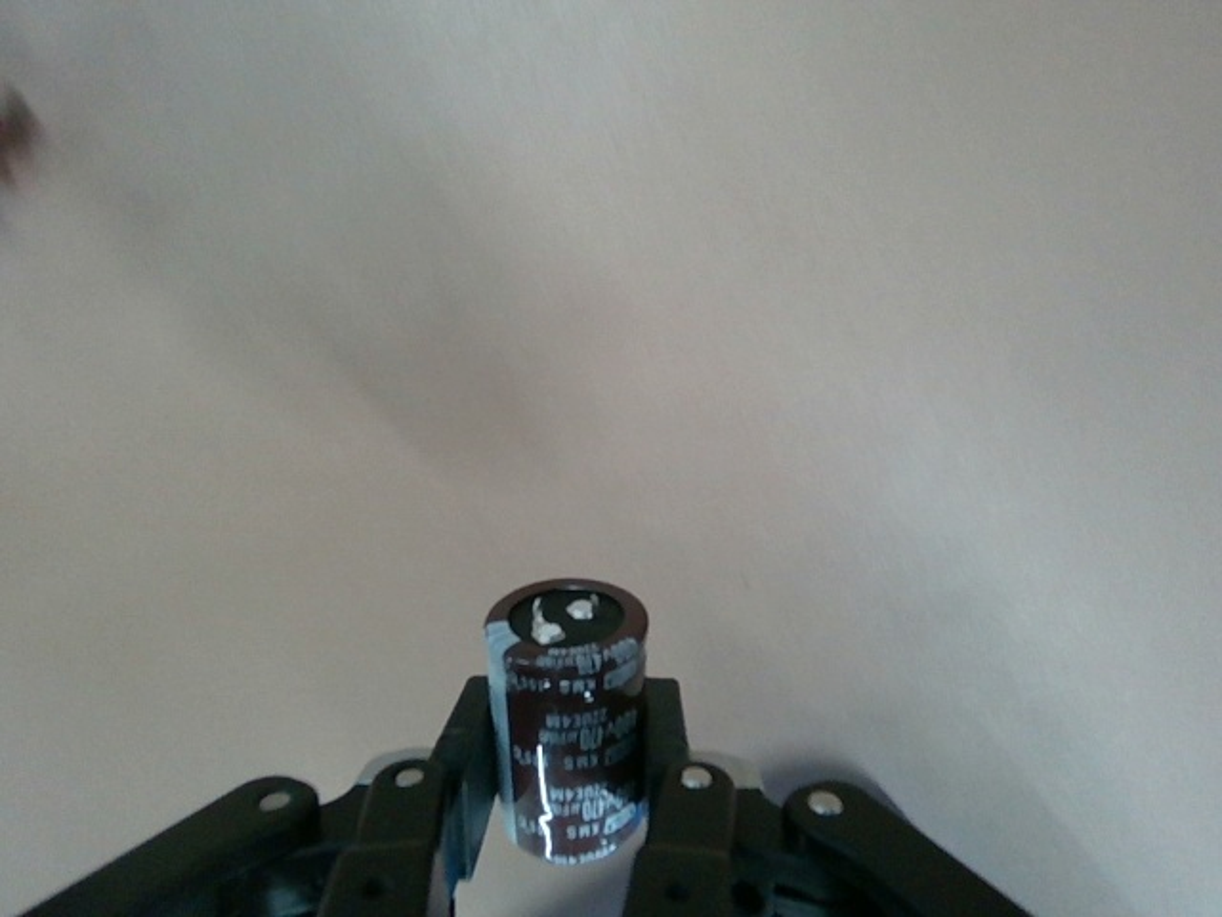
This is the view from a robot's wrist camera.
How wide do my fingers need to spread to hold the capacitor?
About 28 mm, judging by the image.
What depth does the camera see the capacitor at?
It's roughly 129 mm from the lens.
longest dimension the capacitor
around 54 mm
